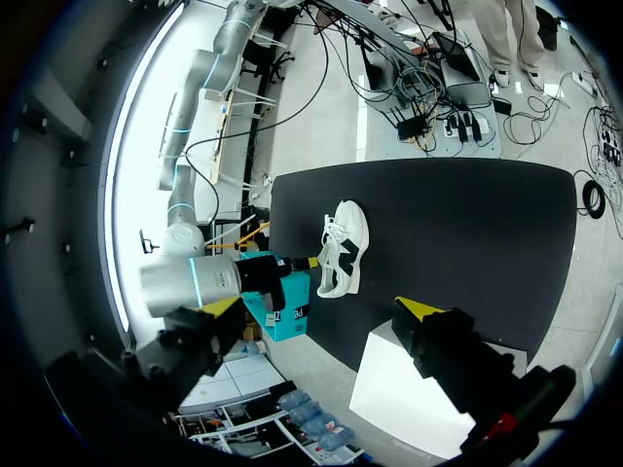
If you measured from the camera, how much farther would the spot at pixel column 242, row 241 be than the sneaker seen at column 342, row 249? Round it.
The camera's distance to the spot at pixel column 242, row 241 is greater than its distance to the sneaker seen at column 342, row 249 by 220 centimetres.
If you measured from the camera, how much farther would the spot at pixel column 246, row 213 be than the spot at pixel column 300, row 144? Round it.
The camera's distance to the spot at pixel column 246, row 213 is greater than its distance to the spot at pixel column 300, row 144 by 94 centimetres.
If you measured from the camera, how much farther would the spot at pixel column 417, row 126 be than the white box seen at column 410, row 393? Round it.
The camera's distance to the spot at pixel column 417, row 126 is greater than its distance to the white box seen at column 410, row 393 by 71 centimetres.
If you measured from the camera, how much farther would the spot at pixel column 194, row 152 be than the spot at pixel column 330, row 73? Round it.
The camera's distance to the spot at pixel column 194, row 152 is greater than its distance to the spot at pixel column 330, row 73 by 102 centimetres.
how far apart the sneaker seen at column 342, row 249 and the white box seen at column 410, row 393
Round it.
The actual distance between the sneaker seen at column 342, row 249 and the white box seen at column 410, row 393 is close to 41 centimetres.
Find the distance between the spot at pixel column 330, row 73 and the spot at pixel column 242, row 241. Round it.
Measured point to point, the spot at pixel column 330, row 73 and the spot at pixel column 242, row 241 are 244 centimetres apart.
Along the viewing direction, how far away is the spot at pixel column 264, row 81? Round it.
The camera sees the spot at pixel column 264, row 81 at a depth of 321 centimetres.
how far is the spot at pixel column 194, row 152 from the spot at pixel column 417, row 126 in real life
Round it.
The distance from the spot at pixel column 417, row 126 to the spot at pixel column 194, row 152 is 325 centimetres.
